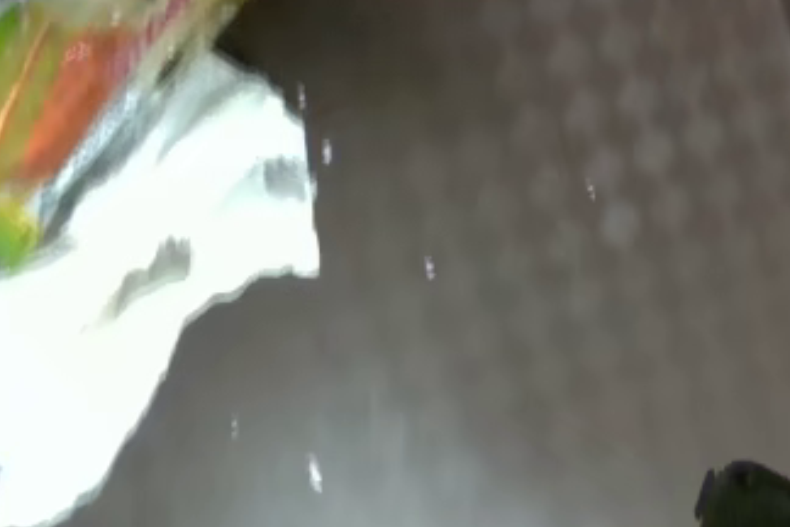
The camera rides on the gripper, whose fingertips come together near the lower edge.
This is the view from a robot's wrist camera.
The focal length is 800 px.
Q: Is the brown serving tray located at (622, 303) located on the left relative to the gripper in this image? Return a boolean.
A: False
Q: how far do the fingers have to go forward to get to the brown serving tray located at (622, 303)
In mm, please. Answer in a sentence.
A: Looking down the gripper's axis, the fingertips are behind the brown serving tray located at (622, 303) by 139 millimeters.
